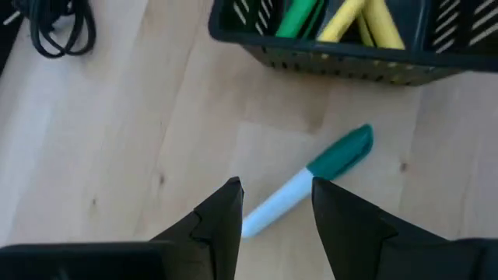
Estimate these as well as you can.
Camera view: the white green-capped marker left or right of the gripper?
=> right
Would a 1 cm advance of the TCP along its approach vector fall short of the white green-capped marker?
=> yes
